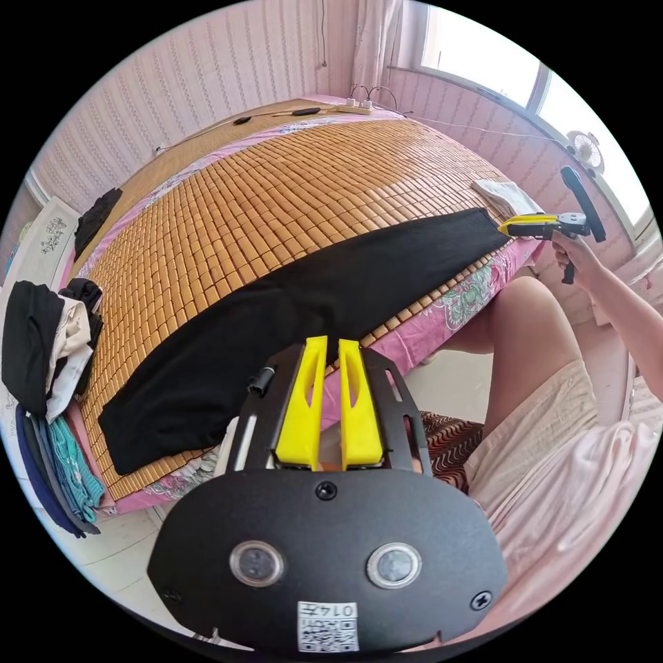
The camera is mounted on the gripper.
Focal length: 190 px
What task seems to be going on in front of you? Clothes are being laid out and folded on a bed using hand-held grippers.
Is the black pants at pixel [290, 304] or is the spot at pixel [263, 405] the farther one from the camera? the black pants at pixel [290, 304]
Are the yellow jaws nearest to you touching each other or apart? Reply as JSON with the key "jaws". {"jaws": "apart"}
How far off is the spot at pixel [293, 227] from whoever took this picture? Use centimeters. about 36.3 centimeters
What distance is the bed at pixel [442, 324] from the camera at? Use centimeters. about 32.1 centimeters
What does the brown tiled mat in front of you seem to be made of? Bamboo or wood pieces
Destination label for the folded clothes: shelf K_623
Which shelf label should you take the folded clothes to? K_623
